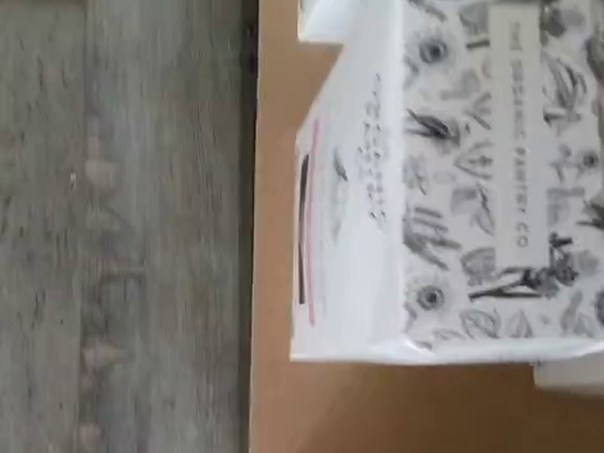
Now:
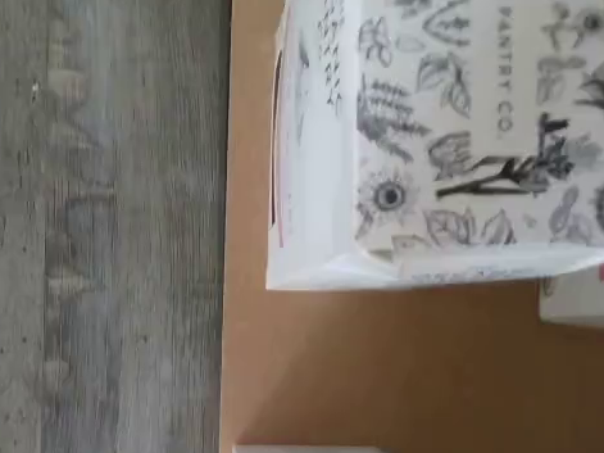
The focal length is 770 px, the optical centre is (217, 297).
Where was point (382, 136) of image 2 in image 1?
[423, 250]
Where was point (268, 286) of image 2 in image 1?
[292, 357]
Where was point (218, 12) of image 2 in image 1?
[237, 109]
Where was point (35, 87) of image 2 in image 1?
[73, 176]
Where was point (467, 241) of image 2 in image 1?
[495, 335]
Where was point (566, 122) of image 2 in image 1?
[570, 239]
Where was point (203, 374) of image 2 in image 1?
[225, 437]
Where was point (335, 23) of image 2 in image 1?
[378, 154]
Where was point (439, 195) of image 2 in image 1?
[471, 298]
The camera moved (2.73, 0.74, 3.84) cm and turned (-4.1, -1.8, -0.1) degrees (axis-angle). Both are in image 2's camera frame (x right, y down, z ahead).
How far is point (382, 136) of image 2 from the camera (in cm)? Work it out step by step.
Same point in image 1: (423, 250)
Lens distortion: small
With the camera's turn undone = (423, 250) rotated by (4.1, 1.8, 0.1) degrees = (451, 194)
Shift in x = 451 - 382 = 69 px
Pixels from centre = 451 - 217 = 234 px
Depth = (focal length * move right - pixels from centre * move ahead) / shift = (770 * 2.73 - 234 * 3.84) / 69 = (2102.1 - 898.56) / 69 = 1203.54 / 69 = 17.4 cm
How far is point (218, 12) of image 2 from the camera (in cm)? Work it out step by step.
Same point in image 1: (237, 109)
Lens distortion: small
With the camera's turn undone = (237, 109) rotated by (4.1, 1.8, 0.1) degrees = (262, 49)
Shift in x = 262 - 218 = 44 px
Pixels from centre = 262 - 217 = 45 px
Depth = (focal length * move right - pixels from centre * move ahead) / shift = (770 * 2.73 - 45 * 3.84) / 44 = (2102.1 - 172.8) / 44 = 1929.3 / 44 = 43.8 cm
